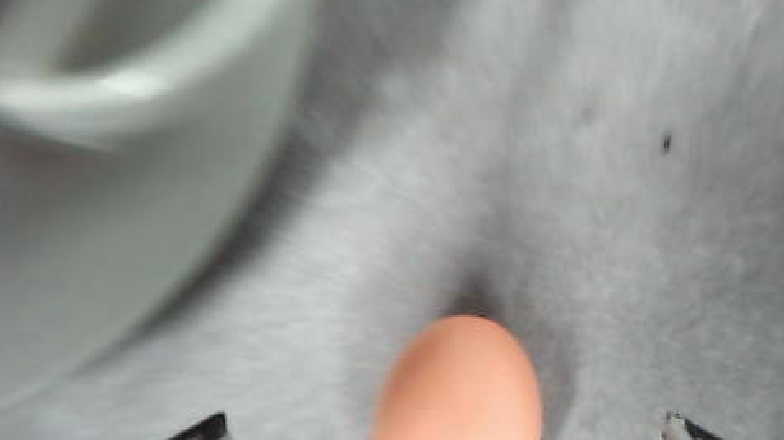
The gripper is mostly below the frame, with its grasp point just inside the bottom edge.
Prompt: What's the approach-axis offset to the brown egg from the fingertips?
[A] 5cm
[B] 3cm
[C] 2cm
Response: B

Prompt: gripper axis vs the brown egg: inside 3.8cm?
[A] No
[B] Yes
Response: B

